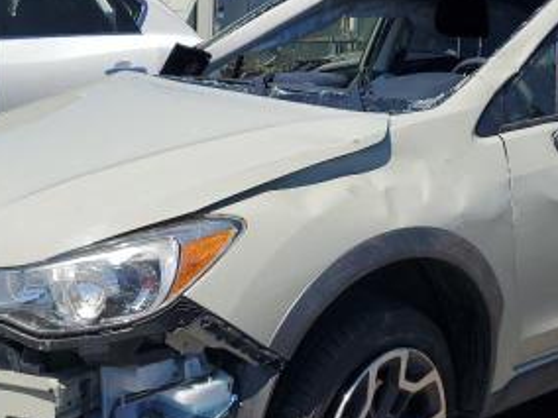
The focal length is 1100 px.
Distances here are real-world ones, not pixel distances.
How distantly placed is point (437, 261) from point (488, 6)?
1451mm

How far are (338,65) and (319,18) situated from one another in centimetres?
24

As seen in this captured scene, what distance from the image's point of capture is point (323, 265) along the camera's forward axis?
2920 mm

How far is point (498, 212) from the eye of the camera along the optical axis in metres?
3.37

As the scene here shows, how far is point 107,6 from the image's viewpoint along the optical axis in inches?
294

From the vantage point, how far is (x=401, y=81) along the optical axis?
13.6 feet

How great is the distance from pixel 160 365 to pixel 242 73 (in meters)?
1.95

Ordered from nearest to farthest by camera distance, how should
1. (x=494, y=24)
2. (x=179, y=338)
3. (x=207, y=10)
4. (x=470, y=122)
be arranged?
(x=179, y=338), (x=470, y=122), (x=494, y=24), (x=207, y=10)

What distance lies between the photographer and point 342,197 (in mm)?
3040

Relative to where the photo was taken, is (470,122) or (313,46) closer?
(470,122)

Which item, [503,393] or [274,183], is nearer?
[274,183]

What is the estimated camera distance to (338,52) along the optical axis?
15.7 feet

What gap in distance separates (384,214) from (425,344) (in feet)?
1.43

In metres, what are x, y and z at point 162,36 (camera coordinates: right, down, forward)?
(-0.80, -1.18, 7.60)

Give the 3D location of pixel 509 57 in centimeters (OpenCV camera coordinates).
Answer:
(75, -49, 356)

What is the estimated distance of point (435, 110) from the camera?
3348mm

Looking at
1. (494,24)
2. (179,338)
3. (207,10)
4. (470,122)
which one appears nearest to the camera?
(179,338)

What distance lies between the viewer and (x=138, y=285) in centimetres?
273

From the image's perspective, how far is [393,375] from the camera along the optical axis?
3.20 meters

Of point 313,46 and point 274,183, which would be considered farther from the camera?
point 313,46

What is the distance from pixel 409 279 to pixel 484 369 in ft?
1.32

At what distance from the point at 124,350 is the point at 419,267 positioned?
1.00 meters

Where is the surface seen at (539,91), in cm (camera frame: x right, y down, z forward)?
(86, -39, 362)
